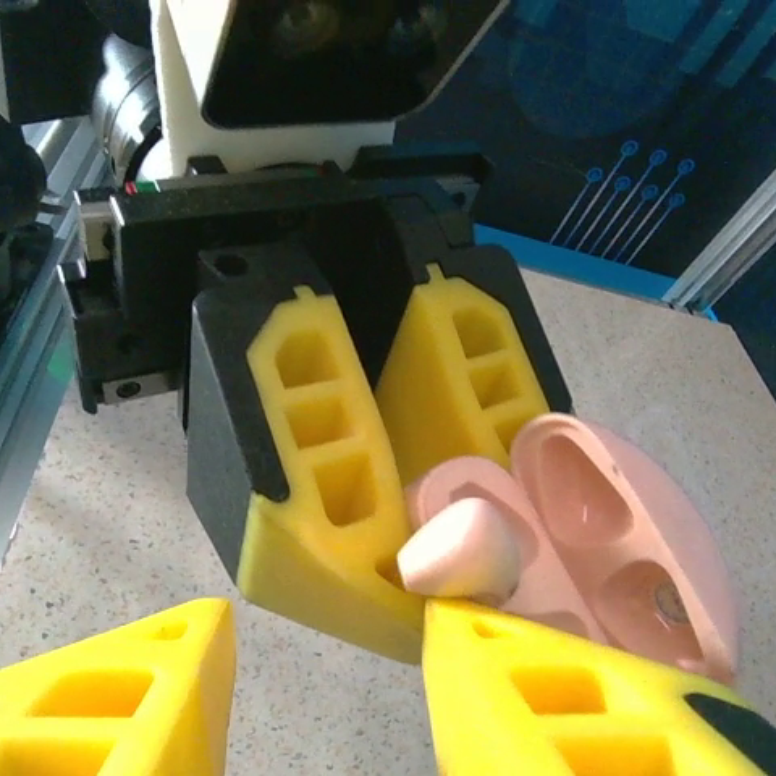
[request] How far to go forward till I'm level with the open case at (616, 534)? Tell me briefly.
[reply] About 9 mm along the axis.
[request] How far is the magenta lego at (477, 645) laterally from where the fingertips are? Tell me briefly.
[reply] I can't see the magenta lego here.
